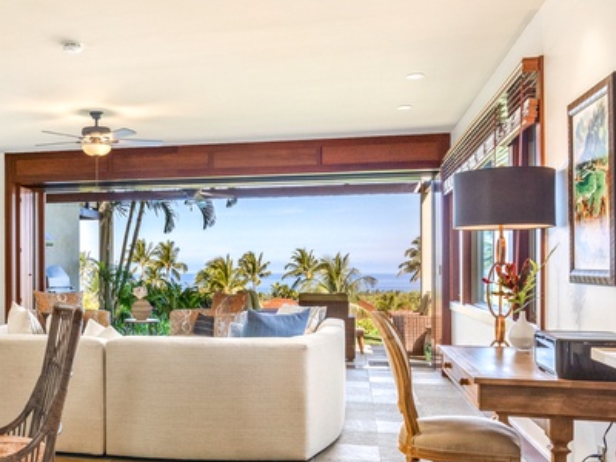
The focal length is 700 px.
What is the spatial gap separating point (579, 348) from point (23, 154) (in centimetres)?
727

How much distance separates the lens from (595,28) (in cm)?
341

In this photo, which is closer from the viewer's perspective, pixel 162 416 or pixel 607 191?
pixel 607 191

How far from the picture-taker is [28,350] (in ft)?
13.3

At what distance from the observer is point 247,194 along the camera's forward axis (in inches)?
392

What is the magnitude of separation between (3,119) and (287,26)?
3520 millimetres

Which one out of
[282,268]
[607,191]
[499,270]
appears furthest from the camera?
[282,268]

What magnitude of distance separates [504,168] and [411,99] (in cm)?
319

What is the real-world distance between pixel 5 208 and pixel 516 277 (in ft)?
21.2

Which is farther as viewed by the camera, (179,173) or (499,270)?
(179,173)

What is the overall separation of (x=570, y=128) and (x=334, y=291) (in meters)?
7.83

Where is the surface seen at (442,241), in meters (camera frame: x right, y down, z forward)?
(1.41, 0.12, 8.06)

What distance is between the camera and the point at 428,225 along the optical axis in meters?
9.54

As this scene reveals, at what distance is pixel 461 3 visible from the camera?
4242 millimetres

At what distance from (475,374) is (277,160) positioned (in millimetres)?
5662

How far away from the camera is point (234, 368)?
4062 mm

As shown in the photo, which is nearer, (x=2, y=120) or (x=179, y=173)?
(x=2, y=120)

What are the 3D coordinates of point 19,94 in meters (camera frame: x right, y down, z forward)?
(-2.44, -1.16, 5.66)

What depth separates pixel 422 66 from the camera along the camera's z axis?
18.0ft

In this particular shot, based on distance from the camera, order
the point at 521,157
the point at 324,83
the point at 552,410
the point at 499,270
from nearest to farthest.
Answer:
the point at 552,410 < the point at 499,270 < the point at 521,157 < the point at 324,83

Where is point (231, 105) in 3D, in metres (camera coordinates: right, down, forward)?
(-0.70, -1.12, 6.35)

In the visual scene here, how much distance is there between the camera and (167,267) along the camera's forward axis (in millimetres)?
11809

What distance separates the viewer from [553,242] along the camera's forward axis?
157 inches
